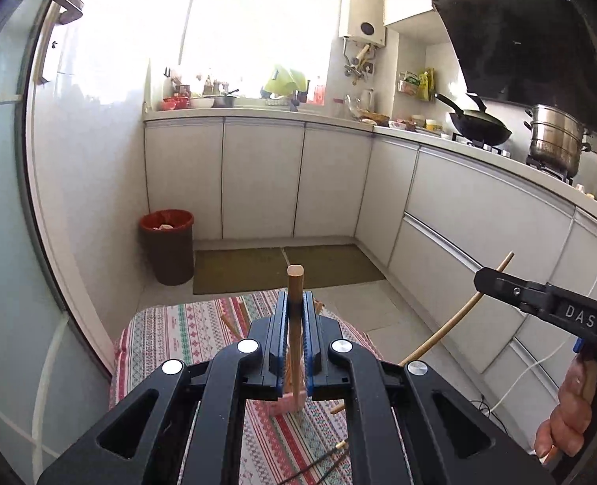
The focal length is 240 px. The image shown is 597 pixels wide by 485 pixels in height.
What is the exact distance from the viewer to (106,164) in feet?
1.91

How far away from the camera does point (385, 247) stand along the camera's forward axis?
1212mm

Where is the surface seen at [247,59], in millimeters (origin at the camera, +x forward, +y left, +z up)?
(1347, 361, 1304)

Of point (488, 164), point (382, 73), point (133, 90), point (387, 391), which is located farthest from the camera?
point (382, 73)

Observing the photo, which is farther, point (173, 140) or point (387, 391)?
point (173, 140)

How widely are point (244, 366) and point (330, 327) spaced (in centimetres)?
3.8

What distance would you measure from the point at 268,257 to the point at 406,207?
0.78 m

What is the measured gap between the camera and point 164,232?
89.0 cm

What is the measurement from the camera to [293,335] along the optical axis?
127mm

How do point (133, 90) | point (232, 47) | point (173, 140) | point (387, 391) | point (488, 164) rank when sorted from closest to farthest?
1. point (387, 391)
2. point (488, 164)
3. point (133, 90)
4. point (173, 140)
5. point (232, 47)

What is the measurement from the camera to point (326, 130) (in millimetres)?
1156

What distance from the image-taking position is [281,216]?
1.33 metres

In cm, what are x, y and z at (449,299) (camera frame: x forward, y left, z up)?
(80.1, -58.8, -22.3)

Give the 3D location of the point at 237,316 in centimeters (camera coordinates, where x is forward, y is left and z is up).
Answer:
(58.2, 15.4, -18.9)

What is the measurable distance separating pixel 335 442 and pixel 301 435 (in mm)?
63

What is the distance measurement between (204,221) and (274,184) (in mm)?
417

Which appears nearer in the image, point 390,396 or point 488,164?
point 390,396

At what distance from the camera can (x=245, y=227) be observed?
1301mm

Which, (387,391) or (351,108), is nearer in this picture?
(387,391)

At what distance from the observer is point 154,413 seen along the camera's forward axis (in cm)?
4.4

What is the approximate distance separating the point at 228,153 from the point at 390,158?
0.80 meters

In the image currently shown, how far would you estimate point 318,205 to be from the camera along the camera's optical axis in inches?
53.50

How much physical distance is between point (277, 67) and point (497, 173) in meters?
1.27
